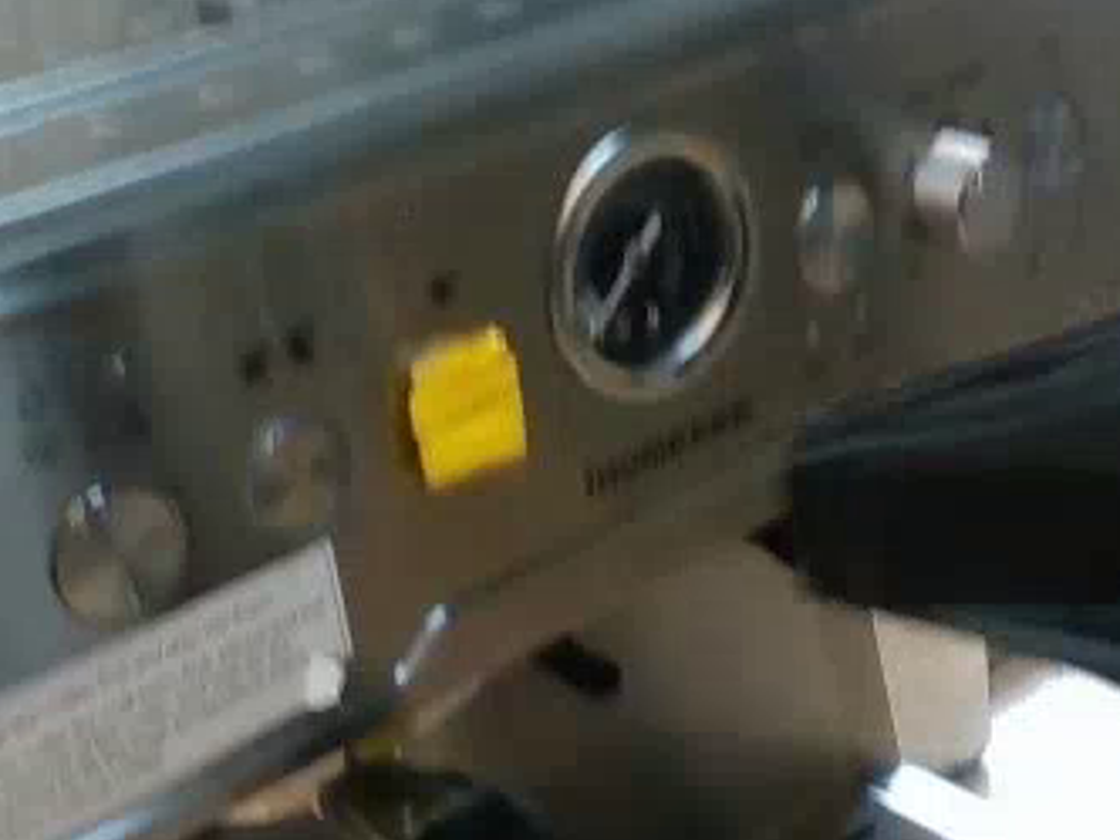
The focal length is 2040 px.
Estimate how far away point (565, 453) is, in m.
0.339
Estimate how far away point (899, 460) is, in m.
0.271
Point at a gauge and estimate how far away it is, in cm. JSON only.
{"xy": [656, 210], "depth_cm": 34.0}
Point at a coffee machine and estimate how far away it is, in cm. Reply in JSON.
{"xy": [140, 345], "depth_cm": 27.9}
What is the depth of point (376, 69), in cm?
30.3
